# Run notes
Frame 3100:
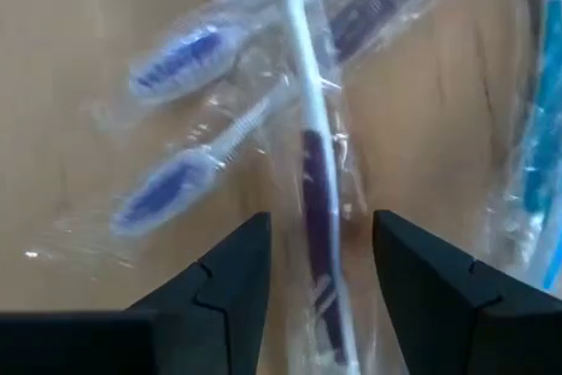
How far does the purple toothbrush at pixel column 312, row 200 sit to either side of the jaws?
0.4 centimetres left.
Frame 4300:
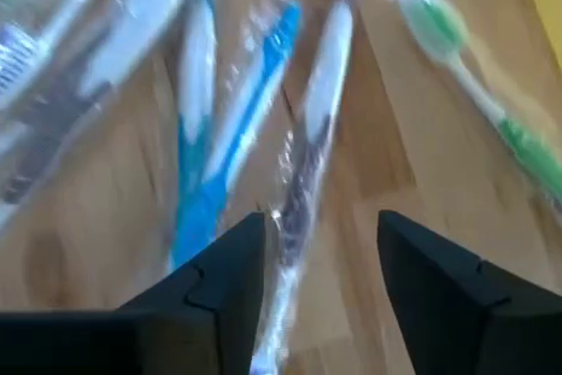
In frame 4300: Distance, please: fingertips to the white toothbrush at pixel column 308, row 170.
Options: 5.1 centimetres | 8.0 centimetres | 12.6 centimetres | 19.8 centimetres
5.1 centimetres
